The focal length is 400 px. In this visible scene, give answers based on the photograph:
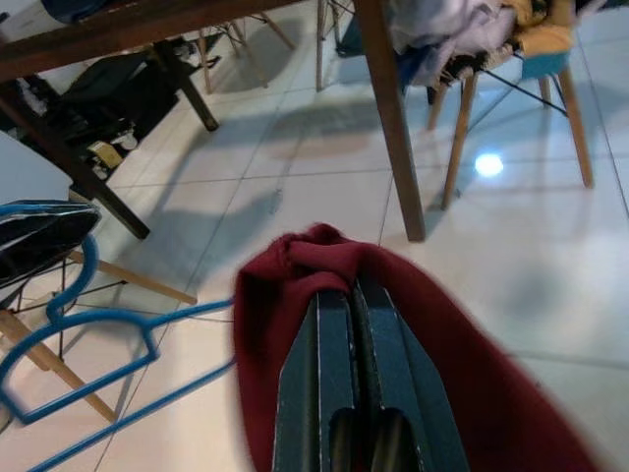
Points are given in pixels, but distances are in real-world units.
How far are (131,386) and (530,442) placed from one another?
1109 millimetres

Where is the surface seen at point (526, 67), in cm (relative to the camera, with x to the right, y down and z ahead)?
(42.6, -32.4, 79.1)

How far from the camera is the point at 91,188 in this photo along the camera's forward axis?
1200mm

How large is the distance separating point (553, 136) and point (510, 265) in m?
0.41

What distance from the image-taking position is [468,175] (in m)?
1.07

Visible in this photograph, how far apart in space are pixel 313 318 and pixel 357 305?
11 mm

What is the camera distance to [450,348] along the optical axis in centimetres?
10.2

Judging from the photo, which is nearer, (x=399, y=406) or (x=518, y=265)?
(x=399, y=406)

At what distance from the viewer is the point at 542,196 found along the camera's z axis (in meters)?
0.94

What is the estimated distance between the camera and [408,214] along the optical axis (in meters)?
0.97

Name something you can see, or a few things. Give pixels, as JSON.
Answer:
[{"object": "blue hanger", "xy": [70, 320]}]

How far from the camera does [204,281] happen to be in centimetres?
121.2

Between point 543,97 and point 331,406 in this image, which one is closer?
point 331,406

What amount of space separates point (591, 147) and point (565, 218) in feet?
0.73

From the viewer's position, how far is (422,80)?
32.65 inches

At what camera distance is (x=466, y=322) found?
0.11 metres

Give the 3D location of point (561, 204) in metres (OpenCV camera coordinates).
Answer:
(0.570, -0.058, 0.907)

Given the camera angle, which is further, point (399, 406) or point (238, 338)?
point (238, 338)
